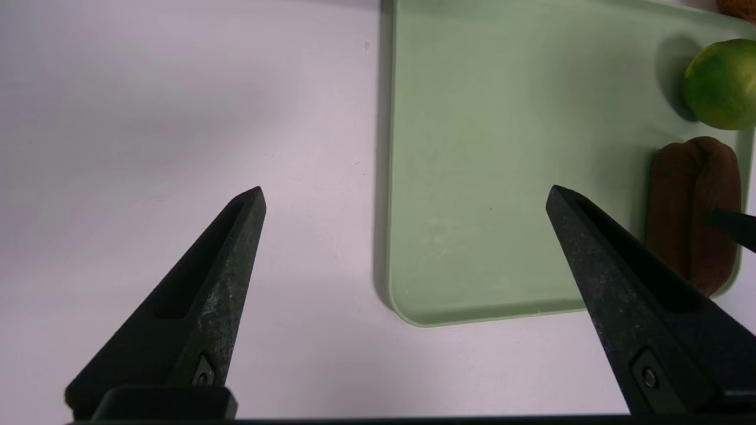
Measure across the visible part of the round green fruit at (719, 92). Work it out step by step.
True span ≈ 7.3 cm
Edge pixels: (719, 42), (719, 128)
Apparent span = 128 - 42 = 86 px
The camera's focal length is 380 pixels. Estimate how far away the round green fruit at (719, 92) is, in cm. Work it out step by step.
Depth = focal length × true span / apparent span = 380 × 7.3 / 86 = 32.3 cm
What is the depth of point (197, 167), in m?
0.238
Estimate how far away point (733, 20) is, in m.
0.357
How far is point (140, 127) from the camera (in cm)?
22.7
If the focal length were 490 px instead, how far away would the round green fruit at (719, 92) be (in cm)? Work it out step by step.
Depth = focal length × true span / apparent span = 490 × 7.3 / 86 = 41.6 cm
